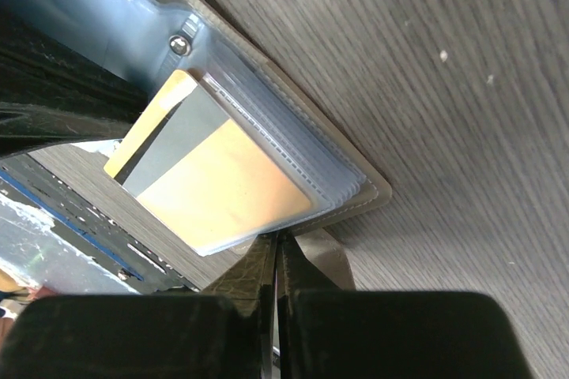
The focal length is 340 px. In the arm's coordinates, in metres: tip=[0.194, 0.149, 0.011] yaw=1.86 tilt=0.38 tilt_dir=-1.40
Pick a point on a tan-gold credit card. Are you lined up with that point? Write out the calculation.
Tan-gold credit card: at (190, 165)
Where the gripper would land: (280, 225)
Offset right in the picture: about -0.027 m
Offset up in the picture: about 0.042 m
Picture right, in the arm's axes = (cos(yaw), sin(yaw)) = (cos(1.86), sin(1.86)) = (-0.285, 0.958)
Picture up, in the arm's axes = (-sin(yaw), cos(yaw)) = (-0.958, -0.285)
Move = offset right * picture right + offset up * picture up = -0.027 * (-0.285, 0.958) + 0.042 * (-0.958, -0.285) = (-0.033, -0.038) m
Target = tip + move = (0.194, 0.149) + (-0.033, -0.038) = (0.161, 0.111) m
Distance to move = sqrt((-0.033)^2 + (-0.038)^2) = 0.050 m
Lined up (within 0.02 m)? 0.050 >= 0.02, so no
